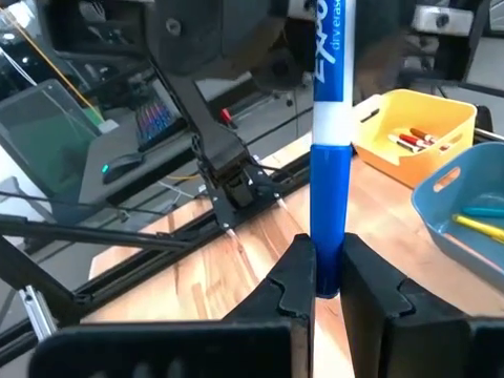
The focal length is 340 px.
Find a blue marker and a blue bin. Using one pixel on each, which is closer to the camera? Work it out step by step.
Blue marker: pixel (339, 83), depth ≈ 9.1 cm
Blue bin: pixel (501, 169), depth ≈ 43.8 cm
Compare the depths: 9.1 < 43.8
Closer to the camera: blue marker
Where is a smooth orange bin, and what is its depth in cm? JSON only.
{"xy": [410, 109], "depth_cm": 63.6}
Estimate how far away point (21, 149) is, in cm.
214.0
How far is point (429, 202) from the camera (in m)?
0.43
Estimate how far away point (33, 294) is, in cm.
54.3
